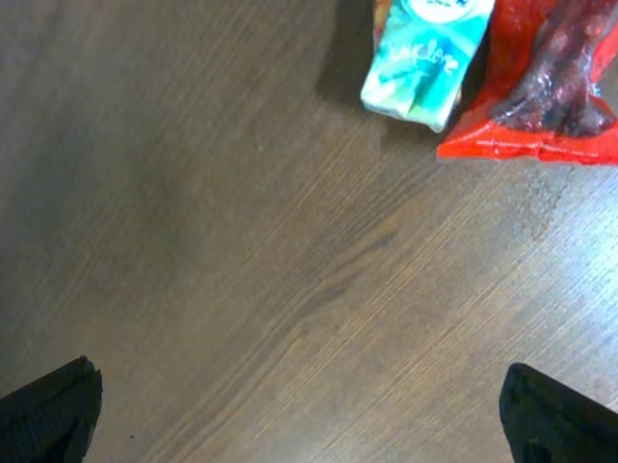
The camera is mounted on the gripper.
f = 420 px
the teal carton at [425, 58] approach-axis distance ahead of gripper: 18.2 cm
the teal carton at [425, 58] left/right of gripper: Right
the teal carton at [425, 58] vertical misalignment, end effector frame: Up: 6.2 cm
